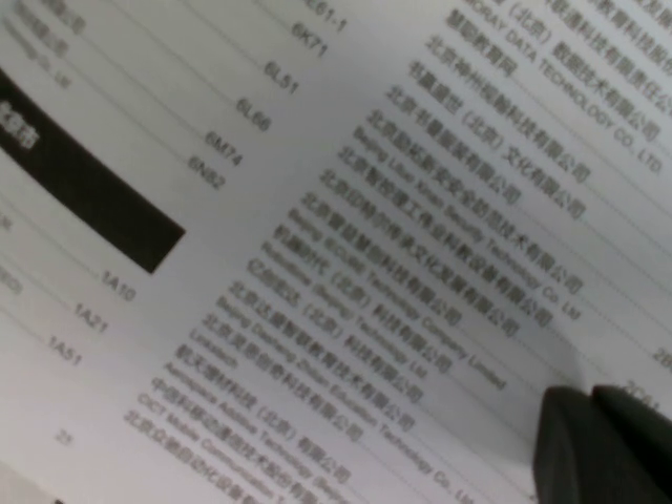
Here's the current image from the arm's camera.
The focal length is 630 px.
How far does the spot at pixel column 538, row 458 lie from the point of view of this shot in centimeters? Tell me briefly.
Depth: 12.0 centimetres.
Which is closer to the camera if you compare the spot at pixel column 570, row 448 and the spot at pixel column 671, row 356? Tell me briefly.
It's the spot at pixel column 570, row 448.
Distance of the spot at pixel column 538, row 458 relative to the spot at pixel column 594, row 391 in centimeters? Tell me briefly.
Just about 1.7 centimetres.
